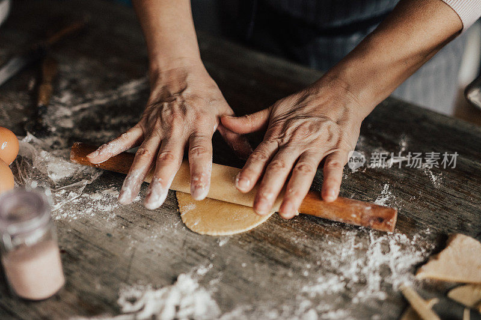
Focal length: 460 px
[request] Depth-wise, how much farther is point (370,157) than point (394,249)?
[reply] ~11.2 cm
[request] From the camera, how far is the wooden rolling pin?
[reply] ~49.2 cm
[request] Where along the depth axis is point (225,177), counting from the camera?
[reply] ~50.3 cm
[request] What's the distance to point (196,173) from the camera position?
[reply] ~48.0 cm
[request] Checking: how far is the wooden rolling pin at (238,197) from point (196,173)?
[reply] ~5.3 cm
